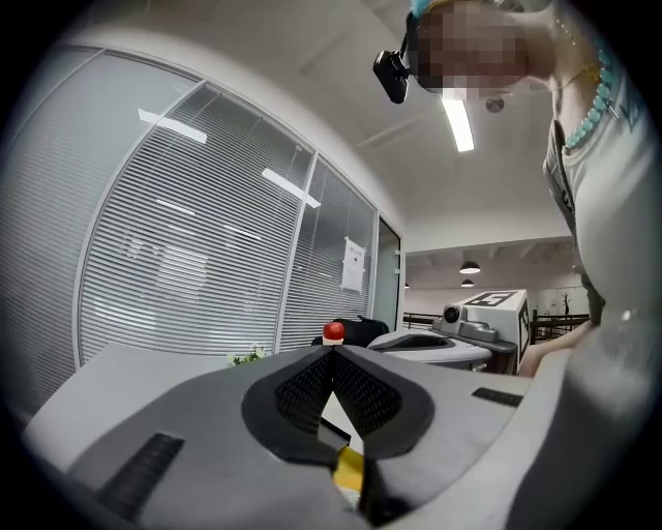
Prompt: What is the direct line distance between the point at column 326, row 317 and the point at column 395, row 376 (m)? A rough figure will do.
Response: 1.2 metres.

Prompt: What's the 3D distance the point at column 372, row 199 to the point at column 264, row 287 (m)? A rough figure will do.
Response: 1.7 metres.

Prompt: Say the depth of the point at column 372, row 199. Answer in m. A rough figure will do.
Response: 1.9 metres.

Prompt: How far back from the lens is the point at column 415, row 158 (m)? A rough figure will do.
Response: 2.1 metres.

